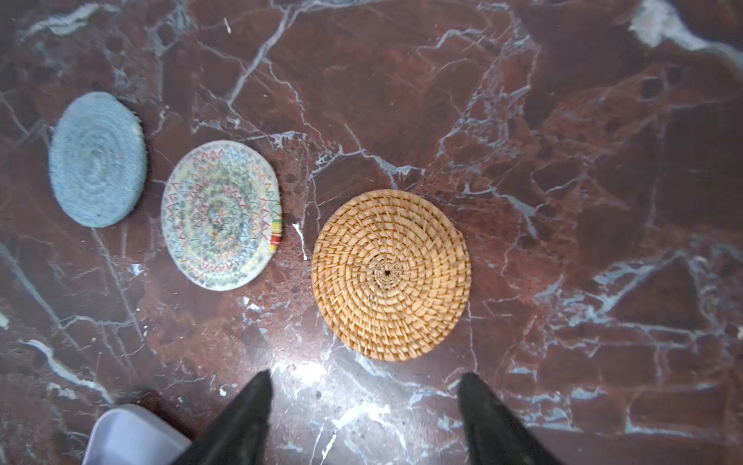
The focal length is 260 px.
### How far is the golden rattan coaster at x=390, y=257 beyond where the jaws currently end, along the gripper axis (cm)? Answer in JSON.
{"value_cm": 8.8}

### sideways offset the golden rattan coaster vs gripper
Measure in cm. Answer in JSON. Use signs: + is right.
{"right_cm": 2.1}

